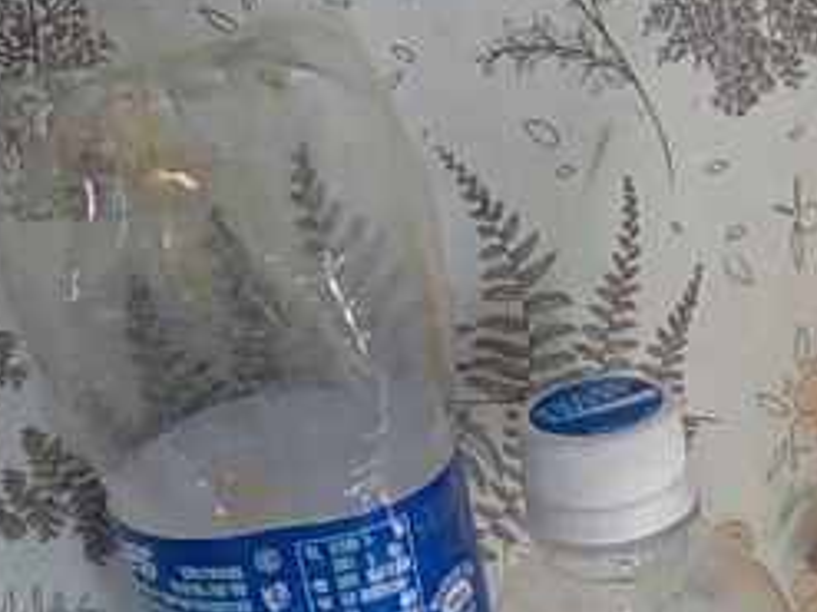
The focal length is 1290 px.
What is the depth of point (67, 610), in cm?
24.1
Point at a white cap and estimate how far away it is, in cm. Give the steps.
Pixel: (600, 438)
Edges: (595, 380), (616, 544)
Size in the image = √((616 - 595)² + (544 - 380)²) = 165 px
Actual size ≈ 3.1 cm
Distance from the camera = focal length × actual size / size in the image = 1290 × 3.1 / 165 = 24.2 cm
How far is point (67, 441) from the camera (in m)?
0.230
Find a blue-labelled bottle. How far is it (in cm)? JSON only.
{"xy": [160, 236], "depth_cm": 21.2}
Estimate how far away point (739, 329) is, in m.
0.283
